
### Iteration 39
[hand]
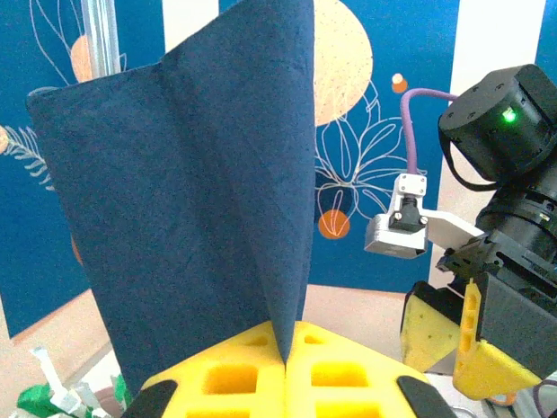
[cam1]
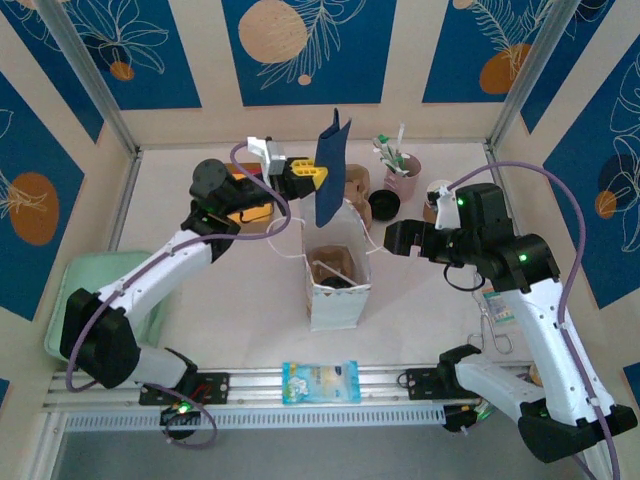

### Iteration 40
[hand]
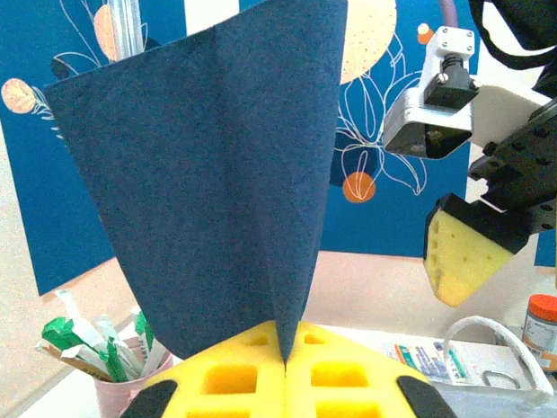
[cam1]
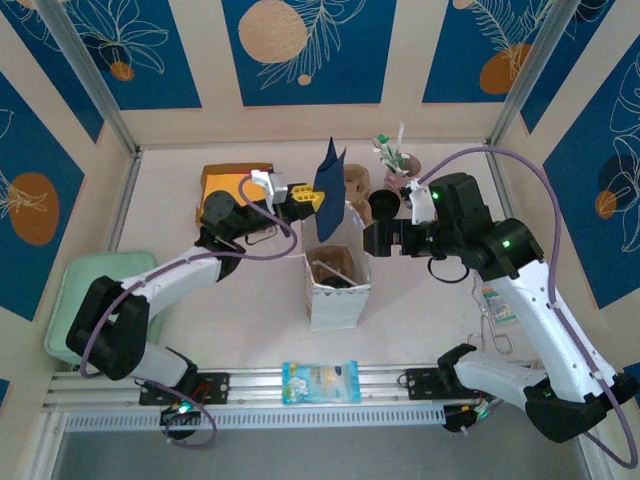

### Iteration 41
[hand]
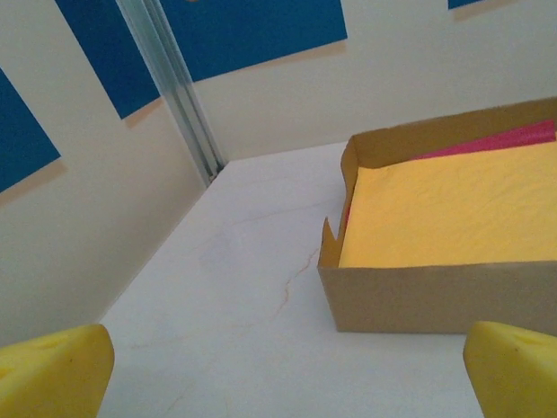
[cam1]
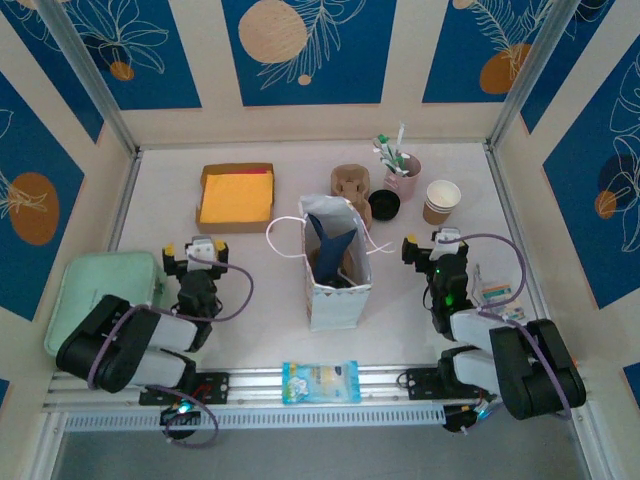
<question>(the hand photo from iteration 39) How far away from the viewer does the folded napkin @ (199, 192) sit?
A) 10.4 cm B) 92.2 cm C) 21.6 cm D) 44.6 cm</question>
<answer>A) 10.4 cm</answer>
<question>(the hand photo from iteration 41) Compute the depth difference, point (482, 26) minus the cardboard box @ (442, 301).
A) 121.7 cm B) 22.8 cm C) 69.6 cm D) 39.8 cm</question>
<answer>B) 22.8 cm</answer>
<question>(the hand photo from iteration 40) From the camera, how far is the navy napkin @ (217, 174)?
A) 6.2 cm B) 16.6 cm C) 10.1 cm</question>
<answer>C) 10.1 cm</answer>
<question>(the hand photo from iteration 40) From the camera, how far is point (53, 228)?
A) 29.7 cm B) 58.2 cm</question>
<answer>B) 58.2 cm</answer>
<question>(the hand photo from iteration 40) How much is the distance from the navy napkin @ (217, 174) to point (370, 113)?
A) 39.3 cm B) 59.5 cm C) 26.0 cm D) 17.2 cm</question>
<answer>B) 59.5 cm</answer>
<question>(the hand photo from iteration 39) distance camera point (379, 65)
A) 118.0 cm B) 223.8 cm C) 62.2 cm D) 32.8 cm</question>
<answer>C) 62.2 cm</answer>
